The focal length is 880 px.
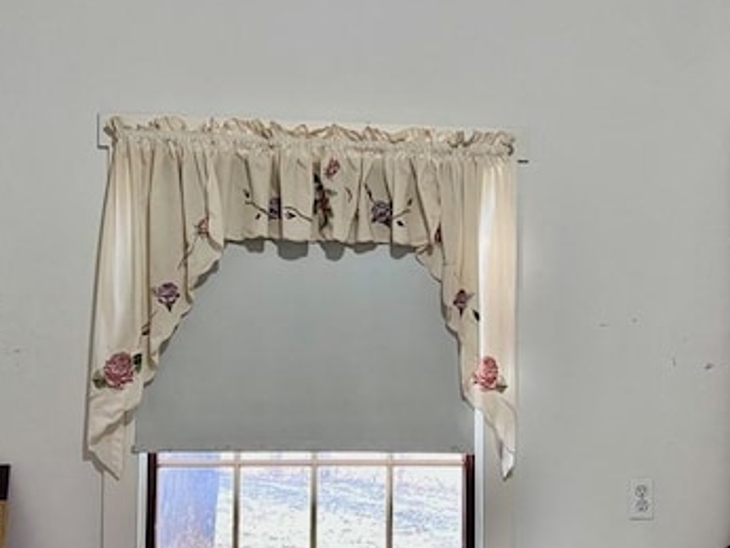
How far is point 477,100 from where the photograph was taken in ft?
7.66

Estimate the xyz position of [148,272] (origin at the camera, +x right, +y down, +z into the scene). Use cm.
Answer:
(-53, 0, 218)

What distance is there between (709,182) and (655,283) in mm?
317

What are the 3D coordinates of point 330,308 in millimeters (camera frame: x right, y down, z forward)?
(-88, 89, 2228)

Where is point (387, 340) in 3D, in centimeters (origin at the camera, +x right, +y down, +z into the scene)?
(6, 17, 224)

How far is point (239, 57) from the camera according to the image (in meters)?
2.27

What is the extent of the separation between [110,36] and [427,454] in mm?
1322

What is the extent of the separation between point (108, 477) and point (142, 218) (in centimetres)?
64

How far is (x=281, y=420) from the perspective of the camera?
7.19ft

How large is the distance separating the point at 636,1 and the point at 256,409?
1479 mm

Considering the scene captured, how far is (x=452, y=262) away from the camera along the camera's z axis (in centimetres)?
224

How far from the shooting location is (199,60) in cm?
226

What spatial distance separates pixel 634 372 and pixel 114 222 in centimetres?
139

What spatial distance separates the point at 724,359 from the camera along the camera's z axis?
236 centimetres

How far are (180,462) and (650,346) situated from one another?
1.27 m

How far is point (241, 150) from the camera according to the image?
7.27ft

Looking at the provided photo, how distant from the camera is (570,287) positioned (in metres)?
2.33

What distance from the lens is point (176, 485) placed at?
225 cm
